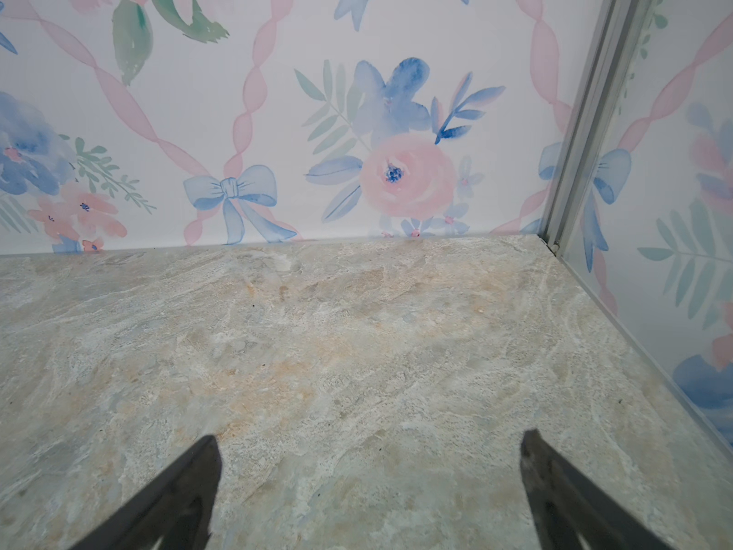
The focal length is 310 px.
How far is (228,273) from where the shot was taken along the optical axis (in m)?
0.445

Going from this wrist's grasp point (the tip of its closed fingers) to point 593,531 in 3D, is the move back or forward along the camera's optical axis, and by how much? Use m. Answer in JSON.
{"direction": "back", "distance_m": 0.029}

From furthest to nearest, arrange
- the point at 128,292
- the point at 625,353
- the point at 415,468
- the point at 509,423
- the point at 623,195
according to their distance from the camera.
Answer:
1. the point at 128,292
2. the point at 623,195
3. the point at 625,353
4. the point at 509,423
5. the point at 415,468

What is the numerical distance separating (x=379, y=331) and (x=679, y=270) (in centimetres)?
31.6

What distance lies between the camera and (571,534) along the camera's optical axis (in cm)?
7.8

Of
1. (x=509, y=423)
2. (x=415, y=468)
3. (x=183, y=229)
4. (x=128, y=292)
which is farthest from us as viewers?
(x=183, y=229)

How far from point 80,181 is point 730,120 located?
786 millimetres

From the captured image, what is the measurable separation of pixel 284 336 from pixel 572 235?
0.457m

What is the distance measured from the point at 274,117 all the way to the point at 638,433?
0.516m

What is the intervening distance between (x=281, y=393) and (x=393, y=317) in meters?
0.141

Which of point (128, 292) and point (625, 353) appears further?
point (128, 292)

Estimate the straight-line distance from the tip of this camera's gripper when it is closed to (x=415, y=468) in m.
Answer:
0.164

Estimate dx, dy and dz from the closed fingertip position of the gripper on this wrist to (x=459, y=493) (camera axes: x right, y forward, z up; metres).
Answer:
(0.063, 0.121, -0.094)

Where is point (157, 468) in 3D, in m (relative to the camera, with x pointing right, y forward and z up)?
(-0.162, 0.242, -0.140)

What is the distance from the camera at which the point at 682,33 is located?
0.980 feet

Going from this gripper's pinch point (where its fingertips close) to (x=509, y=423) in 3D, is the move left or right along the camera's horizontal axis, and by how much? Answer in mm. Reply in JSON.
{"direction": "right", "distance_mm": 116}

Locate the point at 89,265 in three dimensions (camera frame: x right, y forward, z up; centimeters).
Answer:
(-42.1, 47.9, 1.3)

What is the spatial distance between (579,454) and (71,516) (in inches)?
14.58

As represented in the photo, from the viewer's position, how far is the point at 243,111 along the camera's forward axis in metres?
0.433

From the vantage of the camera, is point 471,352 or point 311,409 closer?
point 311,409

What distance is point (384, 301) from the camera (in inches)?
14.96

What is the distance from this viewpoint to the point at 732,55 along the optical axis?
25.6 cm

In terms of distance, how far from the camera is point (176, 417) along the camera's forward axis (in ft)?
0.901

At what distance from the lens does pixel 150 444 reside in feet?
0.844

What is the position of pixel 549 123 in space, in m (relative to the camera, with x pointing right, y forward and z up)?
(0.260, 0.430, 0.200)

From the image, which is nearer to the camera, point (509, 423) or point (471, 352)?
point (509, 423)

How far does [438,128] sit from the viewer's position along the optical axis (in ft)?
1.443
